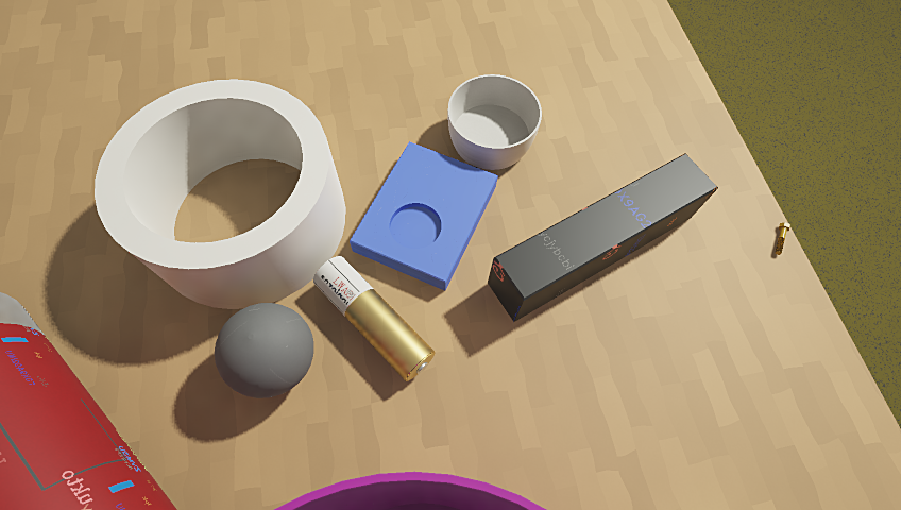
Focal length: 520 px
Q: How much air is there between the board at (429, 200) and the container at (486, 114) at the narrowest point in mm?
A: 5
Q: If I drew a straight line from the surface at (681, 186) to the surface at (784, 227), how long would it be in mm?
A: 72
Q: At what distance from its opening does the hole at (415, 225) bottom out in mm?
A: 4
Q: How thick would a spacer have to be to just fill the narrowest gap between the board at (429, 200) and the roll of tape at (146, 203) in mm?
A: 8
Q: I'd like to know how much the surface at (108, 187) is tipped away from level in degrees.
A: 0
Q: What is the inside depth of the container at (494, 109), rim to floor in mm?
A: 20
